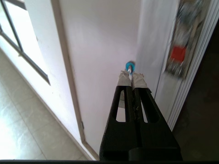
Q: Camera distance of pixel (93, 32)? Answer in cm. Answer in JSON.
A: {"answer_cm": 58.2}
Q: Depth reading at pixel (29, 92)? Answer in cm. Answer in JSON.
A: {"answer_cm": 215.0}
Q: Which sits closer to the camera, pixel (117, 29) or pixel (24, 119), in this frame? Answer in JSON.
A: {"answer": "pixel (117, 29)"}
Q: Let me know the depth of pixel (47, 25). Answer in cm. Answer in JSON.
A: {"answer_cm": 82.8}
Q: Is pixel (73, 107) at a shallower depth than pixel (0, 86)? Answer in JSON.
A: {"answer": true}
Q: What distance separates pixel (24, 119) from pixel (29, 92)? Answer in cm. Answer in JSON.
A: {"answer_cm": 49.5}
